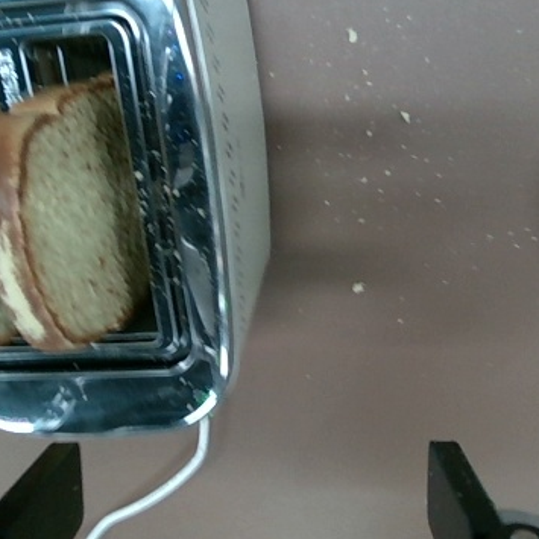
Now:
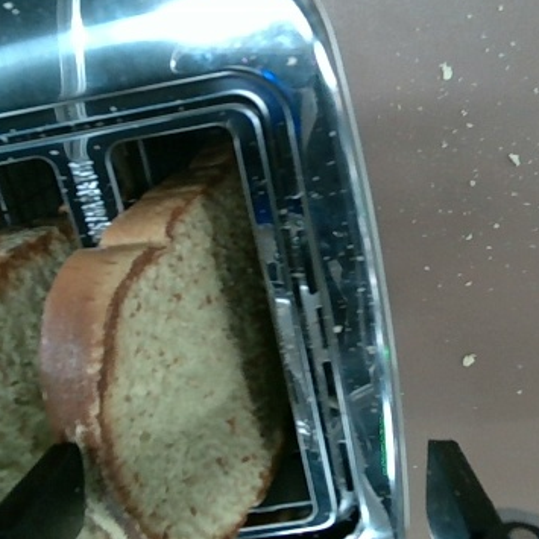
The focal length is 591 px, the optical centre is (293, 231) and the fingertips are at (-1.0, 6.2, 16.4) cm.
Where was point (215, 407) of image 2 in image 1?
[90, 244]
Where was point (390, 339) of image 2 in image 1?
[224, 210]
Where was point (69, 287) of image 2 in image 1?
out of view
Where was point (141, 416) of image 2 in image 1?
[42, 226]
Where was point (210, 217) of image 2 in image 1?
[95, 110]
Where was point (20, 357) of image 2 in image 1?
out of view
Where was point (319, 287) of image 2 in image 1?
[164, 160]
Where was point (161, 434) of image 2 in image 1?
[53, 244]
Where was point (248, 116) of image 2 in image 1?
[119, 29]
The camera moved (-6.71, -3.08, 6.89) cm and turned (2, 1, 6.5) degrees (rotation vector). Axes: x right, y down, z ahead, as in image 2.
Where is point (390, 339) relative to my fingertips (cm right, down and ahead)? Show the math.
Same point in image 1: (224, 210)
Lens distortion: small
With the camera's turn undone = (224, 210) rotated by (-2, -1, -6.5) degrees = (213, 239)
Disparity in x = 213 - 390 = -177 px
Pixels from centre = 213 - 293 = -80 px
Depth = (focal length × move right - pixels from centre × move ahead) / disparity = (591 × (-6.71) - (-80) × 6.89) / (-177) = (-3965.61 - (-551.2)) / (-177) = -3414.41 / (-177) = 19.3 cm
Right of the camera = (x - centre x) × depth / focal length = (390 - 293) × 19.3 / 591 = 3.2 cm
Down from the camera = (y - centre y) × depth / focal length = (339 - 231) × 19.3 / 591 = 3.5 cm
Offset = (right, down, depth) - fingertips = (3.2, 3.5, 19.3) - (-1.0, 6.2, 16.4) = (4.2, -2.7, 2.9) cm
Is that point where the fingertips would close? no
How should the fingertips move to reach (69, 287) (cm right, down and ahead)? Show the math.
Same point in image 1: out of view, so can't triangulate
Estimated depth ≈ 14.5 cm
Right of the camera = (x - centre x) × depth / focal length = (69 - 293) × 14.5 / 591 = -5.5 cm
Down from the camera = (y - centre y) × depth / focal length = (287 - 231) × 14.5 / 591 = 1.4 cm
Offset = (right, down, depth) - fingertips = (-5.5, 1.4, 14.5) - (-1.0, 6.2, 16.4) = (-4.5, -4.8, -1.9) cm
Is that point where the fingertips would close? no
